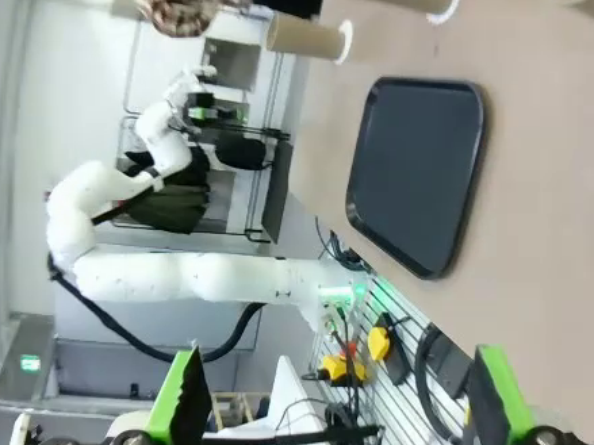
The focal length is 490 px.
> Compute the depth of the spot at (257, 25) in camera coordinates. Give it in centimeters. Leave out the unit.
430.1
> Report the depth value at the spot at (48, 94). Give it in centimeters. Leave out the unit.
393.1
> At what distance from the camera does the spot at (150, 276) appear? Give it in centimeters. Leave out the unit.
102.0
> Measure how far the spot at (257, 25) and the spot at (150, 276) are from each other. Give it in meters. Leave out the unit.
3.816
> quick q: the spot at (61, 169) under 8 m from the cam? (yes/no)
yes
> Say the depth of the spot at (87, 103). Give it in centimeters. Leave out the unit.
406.5
